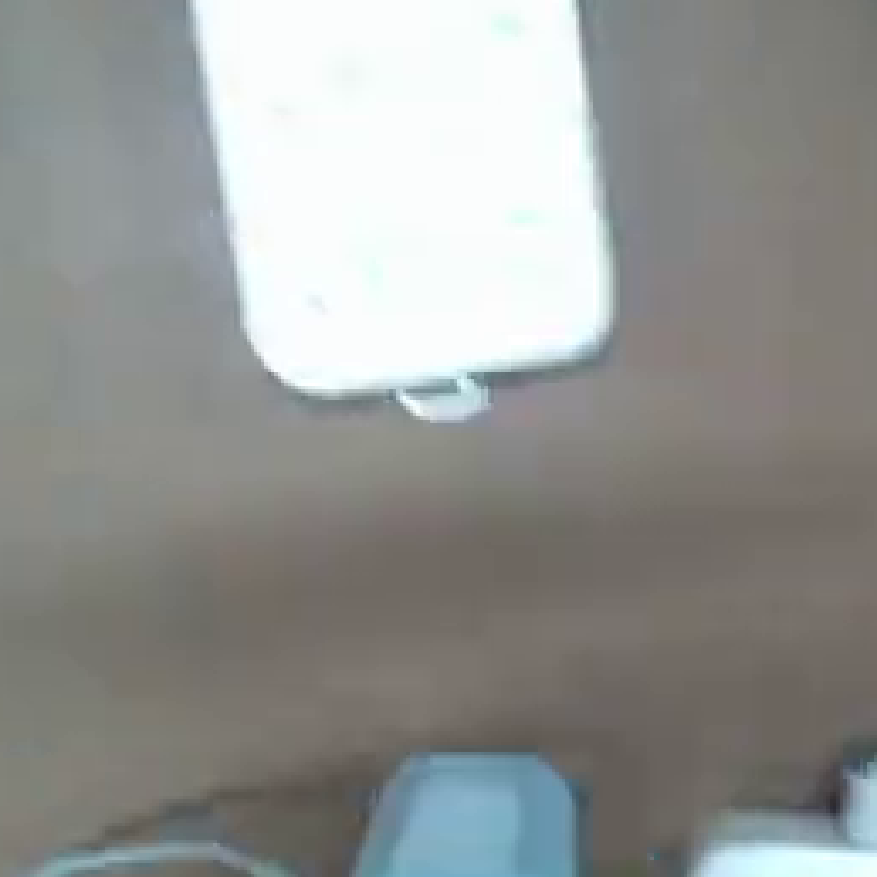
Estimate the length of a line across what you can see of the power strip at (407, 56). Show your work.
Actual span ≈ 8.3 cm
Edge pixels: (204, 84), (579, 33)
Apparent span = √((579 - 204)² + (84 - 33)²) = 378 px
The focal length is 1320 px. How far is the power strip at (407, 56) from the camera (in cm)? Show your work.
Depth = focal length · actual span / apparent span = 1320 · 8.3 / 378 = 29.0 cm
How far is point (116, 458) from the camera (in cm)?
30.4
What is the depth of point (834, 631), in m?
0.341
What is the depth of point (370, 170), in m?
0.287
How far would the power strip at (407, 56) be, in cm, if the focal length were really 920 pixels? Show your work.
Depth = focal length · actual span / apparent span = 920 · 8.3 / 378 = 20.2 cm
